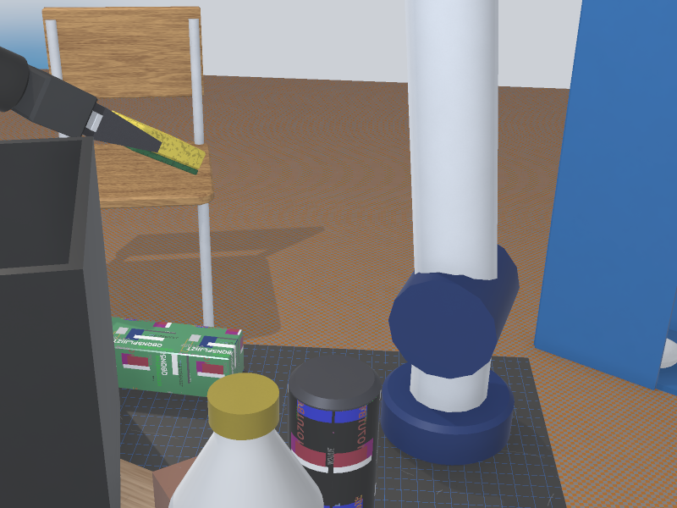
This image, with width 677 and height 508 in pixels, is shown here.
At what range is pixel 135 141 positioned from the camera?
0.87 m

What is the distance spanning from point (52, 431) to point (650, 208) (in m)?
1.95

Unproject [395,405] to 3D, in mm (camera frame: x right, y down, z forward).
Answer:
(42, 111, 654)

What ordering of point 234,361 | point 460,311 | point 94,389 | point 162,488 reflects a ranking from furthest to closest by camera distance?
point 234,361 > point 460,311 > point 162,488 > point 94,389

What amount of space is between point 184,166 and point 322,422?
1.660 ft

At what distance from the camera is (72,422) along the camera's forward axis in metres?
0.47

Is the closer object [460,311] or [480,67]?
[480,67]

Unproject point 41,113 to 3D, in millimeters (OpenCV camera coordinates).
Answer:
(-260, -123, 786)

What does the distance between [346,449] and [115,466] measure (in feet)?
0.56

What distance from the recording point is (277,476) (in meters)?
0.38

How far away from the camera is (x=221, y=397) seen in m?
0.37

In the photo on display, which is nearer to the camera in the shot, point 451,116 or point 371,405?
point 371,405

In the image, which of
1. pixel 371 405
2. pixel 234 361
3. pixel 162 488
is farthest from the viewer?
pixel 234 361

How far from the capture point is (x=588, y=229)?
2298mm

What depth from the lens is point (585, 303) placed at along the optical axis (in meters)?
2.38

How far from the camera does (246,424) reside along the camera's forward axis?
1.196 feet

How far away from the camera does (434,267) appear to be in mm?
603

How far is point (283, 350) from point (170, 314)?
191.8cm

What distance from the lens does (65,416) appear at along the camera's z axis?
46.8cm

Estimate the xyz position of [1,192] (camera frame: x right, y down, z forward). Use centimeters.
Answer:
(-22.8, -4.1, 60.5)

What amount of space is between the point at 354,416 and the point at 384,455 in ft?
0.58

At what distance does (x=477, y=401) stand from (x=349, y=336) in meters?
1.91
